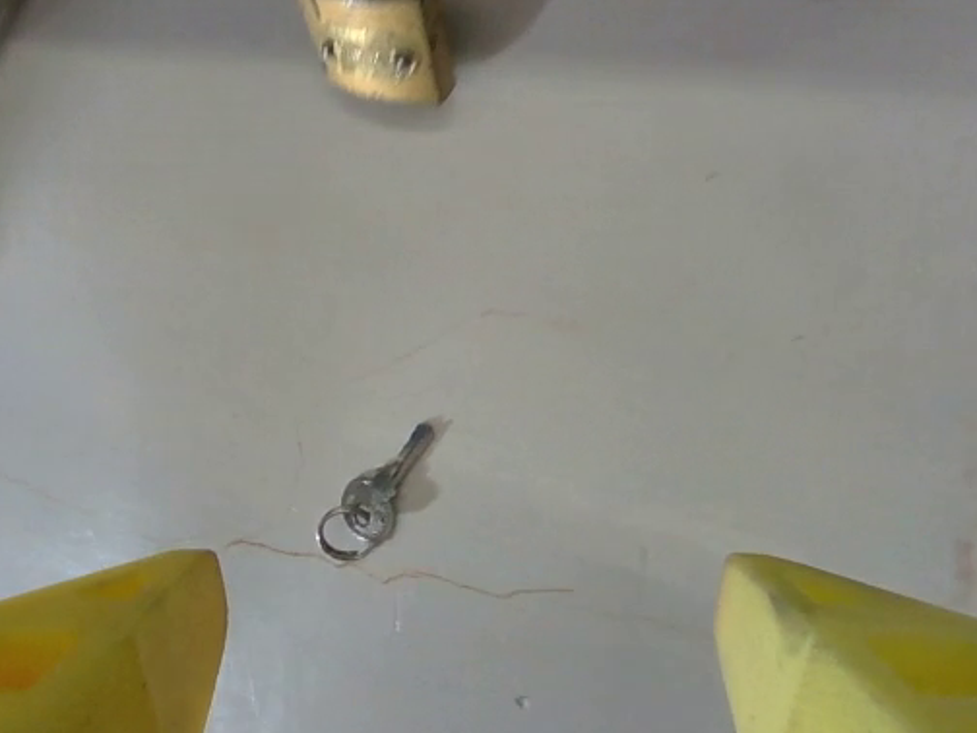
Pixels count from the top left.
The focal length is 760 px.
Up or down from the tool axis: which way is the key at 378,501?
The gripper should go down.
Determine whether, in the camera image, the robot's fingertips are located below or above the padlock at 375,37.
The robot's fingertips appear below the padlock at 375,37 in the camera image.
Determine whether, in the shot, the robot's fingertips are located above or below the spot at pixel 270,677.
In the shot, the robot's fingertips are above the spot at pixel 270,677.
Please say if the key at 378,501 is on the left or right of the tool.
Hmm, left.
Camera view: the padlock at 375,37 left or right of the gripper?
Left, that's it.
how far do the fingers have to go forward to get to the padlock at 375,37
About 9.2 centimeters, forward only.
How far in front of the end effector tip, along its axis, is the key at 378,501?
About 7.9 centimeters along the axis.
